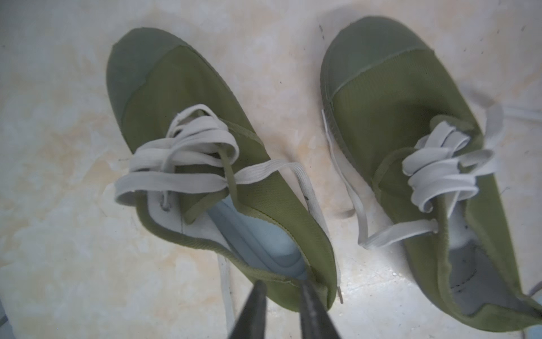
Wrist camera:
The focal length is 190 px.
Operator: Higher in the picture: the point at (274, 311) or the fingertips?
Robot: the fingertips
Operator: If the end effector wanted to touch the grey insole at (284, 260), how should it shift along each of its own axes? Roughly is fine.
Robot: 1 cm right / 4 cm down / 5 cm forward
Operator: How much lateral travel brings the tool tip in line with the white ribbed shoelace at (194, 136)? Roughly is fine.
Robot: 5 cm left
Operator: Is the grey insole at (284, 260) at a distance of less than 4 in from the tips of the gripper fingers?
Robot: yes
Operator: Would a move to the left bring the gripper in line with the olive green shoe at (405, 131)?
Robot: no
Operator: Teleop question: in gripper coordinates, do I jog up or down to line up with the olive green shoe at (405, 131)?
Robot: up
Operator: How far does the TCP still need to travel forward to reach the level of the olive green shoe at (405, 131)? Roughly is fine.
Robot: approximately 8 cm
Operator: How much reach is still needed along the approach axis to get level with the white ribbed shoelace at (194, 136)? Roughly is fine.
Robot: approximately 5 cm
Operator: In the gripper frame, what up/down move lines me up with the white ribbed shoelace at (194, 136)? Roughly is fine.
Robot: 6 cm up
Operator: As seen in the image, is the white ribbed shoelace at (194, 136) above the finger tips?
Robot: yes
